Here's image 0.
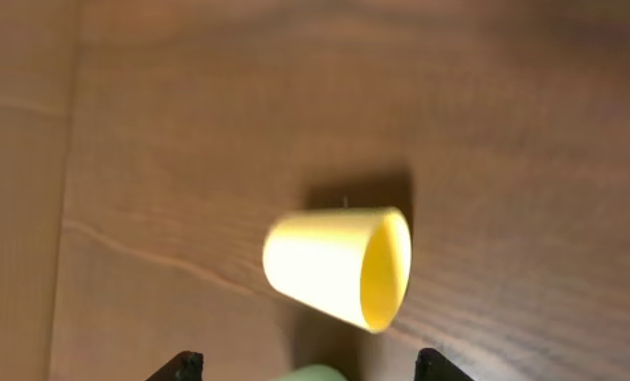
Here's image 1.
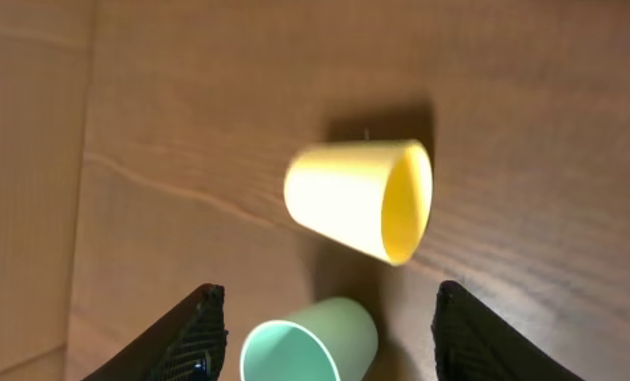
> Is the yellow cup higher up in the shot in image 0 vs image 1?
no
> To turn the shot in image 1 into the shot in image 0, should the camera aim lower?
no
